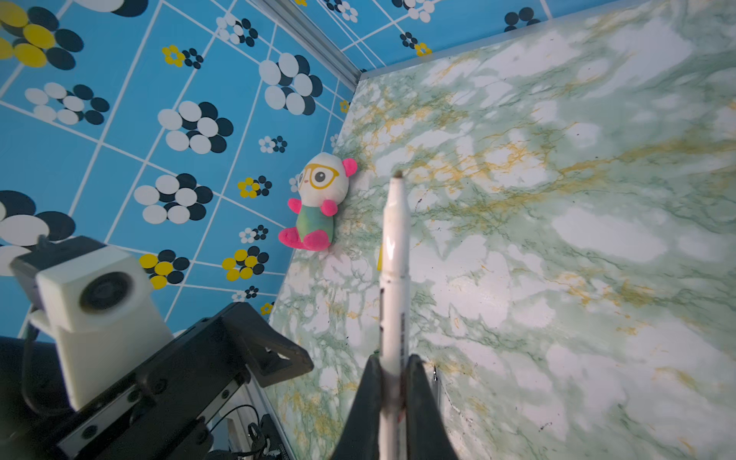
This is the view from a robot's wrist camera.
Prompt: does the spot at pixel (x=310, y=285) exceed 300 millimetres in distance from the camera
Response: Yes.

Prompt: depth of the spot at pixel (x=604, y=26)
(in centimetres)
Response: Around 29.7 centimetres.

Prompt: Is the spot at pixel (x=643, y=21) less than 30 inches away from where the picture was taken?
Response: Yes.

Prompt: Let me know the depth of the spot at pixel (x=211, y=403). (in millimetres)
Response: Around 192 millimetres.

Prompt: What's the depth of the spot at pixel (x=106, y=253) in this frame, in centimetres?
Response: Around 14.2 centimetres.

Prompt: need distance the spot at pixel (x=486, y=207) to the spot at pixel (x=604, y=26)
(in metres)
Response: Around 0.234 metres.

